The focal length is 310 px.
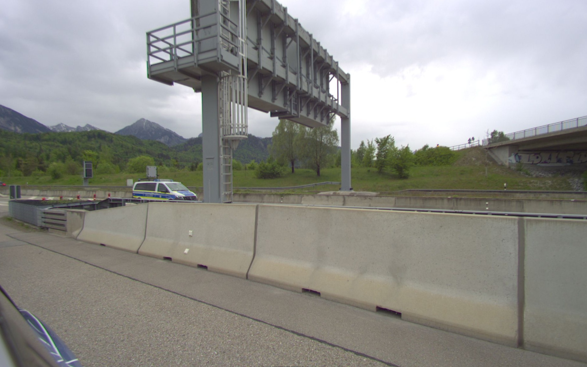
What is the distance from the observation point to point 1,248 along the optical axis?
25.5ft

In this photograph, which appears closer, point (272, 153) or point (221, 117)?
point (221, 117)

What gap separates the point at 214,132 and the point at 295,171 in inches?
2129

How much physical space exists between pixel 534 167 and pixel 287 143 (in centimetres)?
4078

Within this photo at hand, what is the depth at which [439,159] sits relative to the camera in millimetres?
58435

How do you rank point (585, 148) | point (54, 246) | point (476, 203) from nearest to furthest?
point (54, 246), point (476, 203), point (585, 148)

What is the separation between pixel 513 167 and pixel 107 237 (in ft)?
196

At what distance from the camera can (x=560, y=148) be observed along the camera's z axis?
1948 inches

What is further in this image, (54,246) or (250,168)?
(250,168)

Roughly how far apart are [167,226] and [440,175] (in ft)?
172

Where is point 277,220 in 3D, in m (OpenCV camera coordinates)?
(-0.25, 0.56, 4.72)

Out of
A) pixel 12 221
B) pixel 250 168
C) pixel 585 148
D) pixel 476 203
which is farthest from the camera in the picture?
pixel 250 168

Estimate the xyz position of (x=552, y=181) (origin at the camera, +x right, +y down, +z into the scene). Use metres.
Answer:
(32.90, -0.28, 39.34)

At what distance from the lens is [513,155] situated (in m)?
52.2

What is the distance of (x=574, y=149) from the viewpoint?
48.9 meters

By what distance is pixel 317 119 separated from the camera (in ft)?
62.5

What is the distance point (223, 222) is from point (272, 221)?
116 cm

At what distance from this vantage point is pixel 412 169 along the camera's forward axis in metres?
48.5

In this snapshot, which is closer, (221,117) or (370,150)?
(221,117)

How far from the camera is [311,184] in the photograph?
47635mm

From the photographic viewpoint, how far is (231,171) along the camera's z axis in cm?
962

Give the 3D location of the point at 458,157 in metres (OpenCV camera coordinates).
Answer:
(31.54, -4.75, 58.95)

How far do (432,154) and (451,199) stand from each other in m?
44.6
